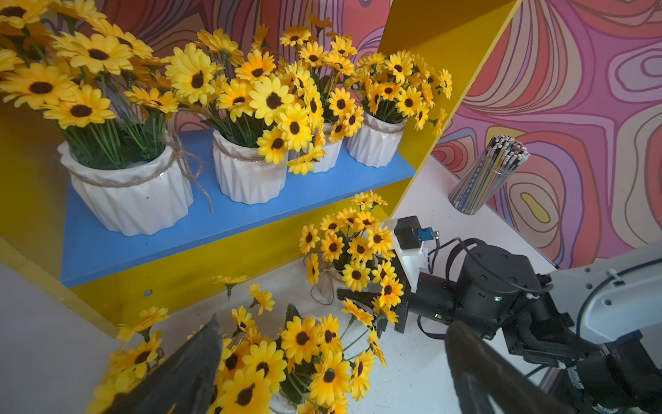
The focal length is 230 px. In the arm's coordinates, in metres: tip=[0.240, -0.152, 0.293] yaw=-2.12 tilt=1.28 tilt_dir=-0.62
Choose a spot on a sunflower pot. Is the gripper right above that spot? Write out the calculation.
Sunflower pot: pixel (251, 180)
Going straight down, the gripper lands at: (287, 402)
Offset right in the image: about -0.076 m
Offset up in the image: about 0.181 m
Image right, in the arm's axes = (cos(yaw), sin(yaw)) = (cos(-2.12), sin(-2.12)) = (-0.522, -0.853)
Image up, in the arm's axes = (-sin(yaw), cos(yaw)) = (0.853, -0.522)
Move = offset right * image right + offset up * image up = -0.076 * (-0.522, -0.853) + 0.181 * (0.853, -0.522) = (0.194, -0.030) m
Target = tip + move = (0.240, -0.152) + (0.194, -0.030) = (0.434, -0.182) m
Length of the move = sqrt(0.194^2 + (-0.030)^2) = 0.196 m
Lined up (within 0.02 m)? 0.196 >= 0.02, so no
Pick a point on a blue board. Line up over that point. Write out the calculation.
Blue board: pixel (100, 252)
Going straight down, the gripper lands at: (287, 402)
Offset right in the image: about -0.199 m
Offset up in the image: about 0.097 m
Image right, in the arm's axes = (cos(yaw), sin(yaw)) = (cos(-2.12), sin(-2.12)) = (-0.522, -0.853)
Image up, in the arm's axes = (-sin(yaw), cos(yaw)) = (0.853, -0.522)
Move = offset right * image right + offset up * image up = -0.199 * (-0.522, -0.853) + 0.097 * (0.853, -0.522) = (0.187, 0.119) m
Target = tip + move = (0.240, -0.152) + (0.187, 0.119) = (0.427, -0.033) m
Length of the move = sqrt(0.187^2 + 0.119^2) = 0.222 m
Lined up before the move (within 0.02 m)? 0.222 >= 0.02, so no
